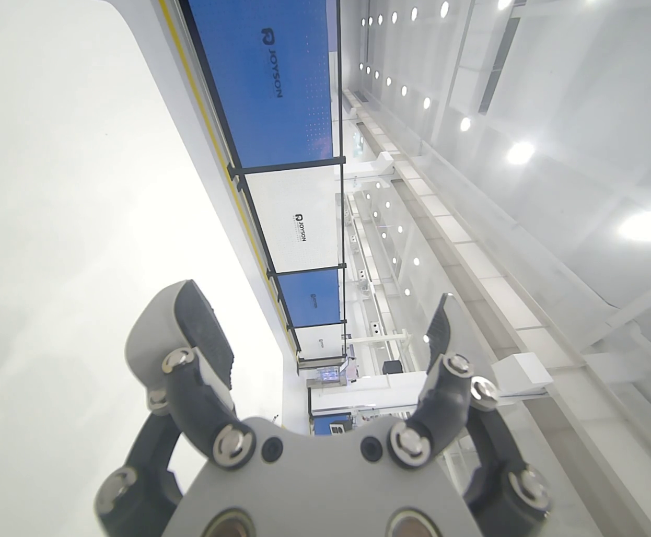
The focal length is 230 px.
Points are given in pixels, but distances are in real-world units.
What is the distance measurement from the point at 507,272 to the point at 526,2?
3308 mm

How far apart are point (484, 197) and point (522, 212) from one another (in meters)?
0.672

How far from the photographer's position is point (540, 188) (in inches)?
121.28

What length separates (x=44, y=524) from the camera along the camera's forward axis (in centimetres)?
15.1

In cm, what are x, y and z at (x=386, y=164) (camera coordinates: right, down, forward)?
(129.1, -220.8, 504.4)

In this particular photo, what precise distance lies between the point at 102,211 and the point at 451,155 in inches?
206.91

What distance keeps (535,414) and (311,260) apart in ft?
11.155

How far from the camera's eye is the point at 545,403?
9.291 feet

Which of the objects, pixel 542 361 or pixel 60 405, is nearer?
pixel 60 405

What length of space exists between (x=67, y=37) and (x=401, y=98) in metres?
6.611

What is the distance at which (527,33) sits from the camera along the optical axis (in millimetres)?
2861

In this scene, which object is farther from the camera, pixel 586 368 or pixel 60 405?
pixel 586 368

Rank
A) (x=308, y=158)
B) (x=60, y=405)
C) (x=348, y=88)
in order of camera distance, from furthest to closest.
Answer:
1. (x=348, y=88)
2. (x=308, y=158)
3. (x=60, y=405)

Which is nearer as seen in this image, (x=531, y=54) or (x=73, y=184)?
(x=73, y=184)

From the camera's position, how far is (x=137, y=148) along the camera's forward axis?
0.820 ft

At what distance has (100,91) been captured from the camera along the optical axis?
211 millimetres

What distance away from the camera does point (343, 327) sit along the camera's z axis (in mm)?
3113

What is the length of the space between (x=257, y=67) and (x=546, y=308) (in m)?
4.232

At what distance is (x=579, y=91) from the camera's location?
8.164 ft

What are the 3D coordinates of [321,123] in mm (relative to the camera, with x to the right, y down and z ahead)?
(-33, -987, 1600)

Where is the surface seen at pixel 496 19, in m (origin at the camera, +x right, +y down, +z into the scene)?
(2.202, -3.237, 3.153)

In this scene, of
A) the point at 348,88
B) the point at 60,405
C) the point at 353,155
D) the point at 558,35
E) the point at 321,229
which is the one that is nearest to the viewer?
the point at 60,405

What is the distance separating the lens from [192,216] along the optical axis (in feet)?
1.154
